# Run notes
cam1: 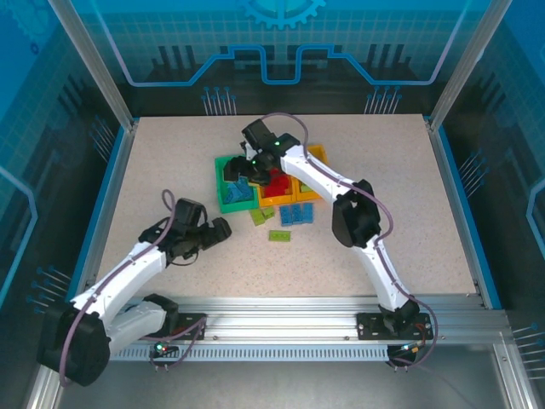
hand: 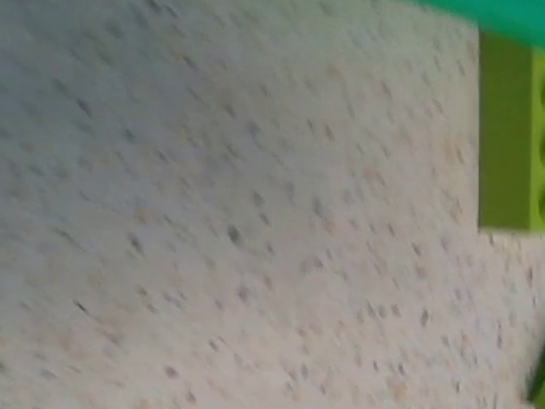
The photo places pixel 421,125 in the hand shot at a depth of 200 millimetres.
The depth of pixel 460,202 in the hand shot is 210 millimetres.
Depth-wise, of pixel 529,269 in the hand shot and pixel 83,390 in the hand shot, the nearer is pixel 83,390 in the hand shot.
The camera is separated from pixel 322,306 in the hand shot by 184 millimetres.
